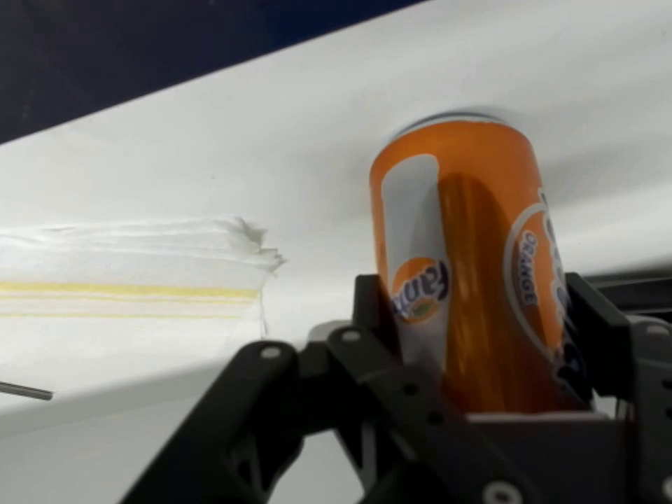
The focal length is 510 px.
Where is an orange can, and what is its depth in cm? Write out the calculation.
Location: (474, 224)
Edges: (379, 277), (559, 256)
Apparent span = √((559 − 379)² + (277 − 256)²) = 181 px
Real span ≈ 5.2 cm
Distance = focal length × real span ÷ apparent span = 510 × 5.2 ÷ 181 = 14.7 cm
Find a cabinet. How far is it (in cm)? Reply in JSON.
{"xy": [663, 105], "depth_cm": 17.0}
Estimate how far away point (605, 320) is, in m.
0.132
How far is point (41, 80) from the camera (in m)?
0.148
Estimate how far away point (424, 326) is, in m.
0.137
